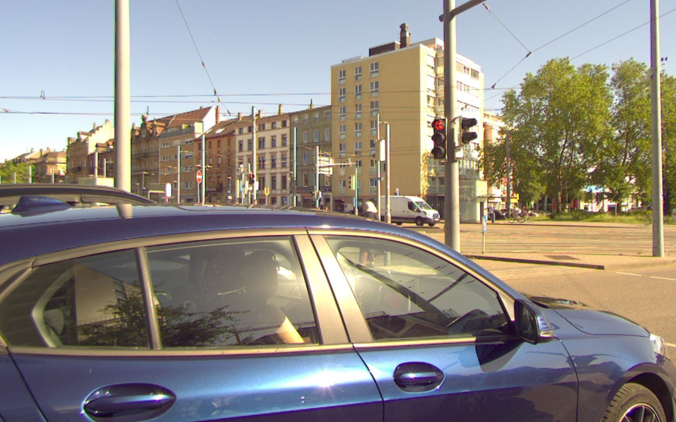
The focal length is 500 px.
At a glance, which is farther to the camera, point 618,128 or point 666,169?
point 618,128

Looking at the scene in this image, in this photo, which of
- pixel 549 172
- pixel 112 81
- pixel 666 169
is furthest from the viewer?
pixel 549 172

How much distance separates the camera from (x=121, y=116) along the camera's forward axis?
27.3 ft

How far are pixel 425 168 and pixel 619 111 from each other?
24242 mm

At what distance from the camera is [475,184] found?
51.7 metres

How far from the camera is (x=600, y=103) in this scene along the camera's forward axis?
59.0 meters

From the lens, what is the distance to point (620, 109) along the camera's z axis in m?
61.7

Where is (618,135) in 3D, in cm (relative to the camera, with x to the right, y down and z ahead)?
(3909, -1010, 7225)

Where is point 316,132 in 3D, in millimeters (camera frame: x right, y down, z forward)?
(-3392, -11968, 79671)

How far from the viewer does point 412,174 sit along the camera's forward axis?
68.8 m

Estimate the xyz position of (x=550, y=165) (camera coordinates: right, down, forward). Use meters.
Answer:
(27.10, -5.62, 65.79)

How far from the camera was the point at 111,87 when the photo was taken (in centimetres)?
822

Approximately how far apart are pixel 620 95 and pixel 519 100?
39.4 ft

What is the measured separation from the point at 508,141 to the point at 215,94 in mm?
54830

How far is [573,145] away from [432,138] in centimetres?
7123

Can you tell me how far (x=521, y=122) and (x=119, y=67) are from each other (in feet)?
216

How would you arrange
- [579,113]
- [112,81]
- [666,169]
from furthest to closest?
[666,169] > [579,113] > [112,81]

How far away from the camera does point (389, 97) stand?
71.1 meters

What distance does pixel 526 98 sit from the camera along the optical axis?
66248 millimetres

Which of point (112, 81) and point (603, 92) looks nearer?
point (112, 81)

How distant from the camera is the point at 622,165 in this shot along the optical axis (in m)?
64.8

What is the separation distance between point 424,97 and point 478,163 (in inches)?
450

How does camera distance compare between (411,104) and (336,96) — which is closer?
(411,104)
